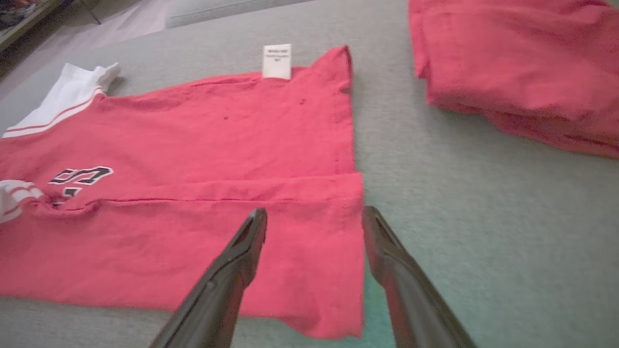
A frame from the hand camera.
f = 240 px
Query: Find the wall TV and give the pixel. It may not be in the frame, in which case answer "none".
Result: none
Query: At which pixel can you see a small white tag, and how far away, in cm? It may not be in the frame, in which case answer "none".
Result: x=276, y=61, 22.9 cm
Query: What is the distance between the surface at x=396, y=224 and the surface at x=154, y=80, measured point to point, in cm? Reply in plain English.
Result: Measured in 3D, the distance from the surface at x=396, y=224 to the surface at x=154, y=80 is 30.6 cm.
